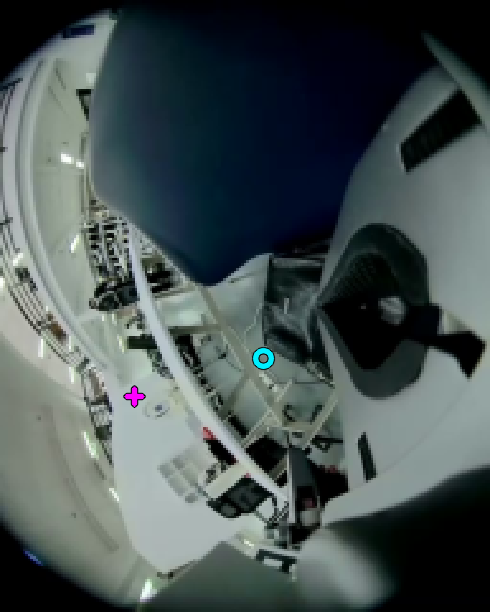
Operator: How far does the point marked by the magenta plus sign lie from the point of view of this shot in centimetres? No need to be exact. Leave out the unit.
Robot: 255
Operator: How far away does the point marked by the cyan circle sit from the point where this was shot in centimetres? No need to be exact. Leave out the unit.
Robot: 129
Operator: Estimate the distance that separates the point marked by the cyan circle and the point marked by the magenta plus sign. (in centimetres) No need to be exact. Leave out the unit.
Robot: 346
